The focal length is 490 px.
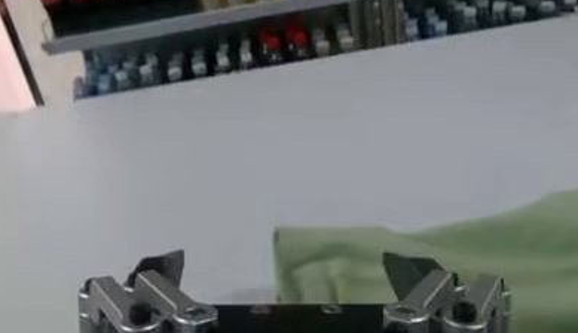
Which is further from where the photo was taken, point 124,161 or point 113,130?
point 113,130

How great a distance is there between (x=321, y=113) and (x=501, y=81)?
19.4 cm

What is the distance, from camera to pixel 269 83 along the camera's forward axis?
612mm

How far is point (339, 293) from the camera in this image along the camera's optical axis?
0.307 m

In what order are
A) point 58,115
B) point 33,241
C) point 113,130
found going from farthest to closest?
point 58,115 > point 113,130 > point 33,241

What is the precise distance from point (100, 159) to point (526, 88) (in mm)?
449

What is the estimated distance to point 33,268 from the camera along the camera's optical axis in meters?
0.377

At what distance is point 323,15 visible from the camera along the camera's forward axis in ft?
4.965

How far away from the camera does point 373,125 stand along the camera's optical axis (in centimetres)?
49.1

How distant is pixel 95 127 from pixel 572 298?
0.506m

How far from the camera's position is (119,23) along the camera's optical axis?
1.274m

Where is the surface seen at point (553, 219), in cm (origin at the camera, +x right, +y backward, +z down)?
(17.2, -33.3, 3.4)

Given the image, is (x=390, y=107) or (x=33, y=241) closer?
(x=33, y=241)

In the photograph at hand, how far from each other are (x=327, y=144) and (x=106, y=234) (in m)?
0.216

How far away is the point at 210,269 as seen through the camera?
0.352m

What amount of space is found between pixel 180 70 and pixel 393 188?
110.6cm

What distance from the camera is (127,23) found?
4.180 feet

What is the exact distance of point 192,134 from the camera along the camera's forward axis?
0.531 m

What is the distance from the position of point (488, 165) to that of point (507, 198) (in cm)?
4.5

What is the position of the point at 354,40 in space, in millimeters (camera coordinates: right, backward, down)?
(183, -1390, -356)

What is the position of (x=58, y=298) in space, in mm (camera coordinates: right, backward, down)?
(-166, -346, 95)

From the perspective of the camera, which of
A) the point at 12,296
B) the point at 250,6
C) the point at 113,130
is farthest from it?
the point at 250,6

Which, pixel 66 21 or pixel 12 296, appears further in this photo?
pixel 66 21
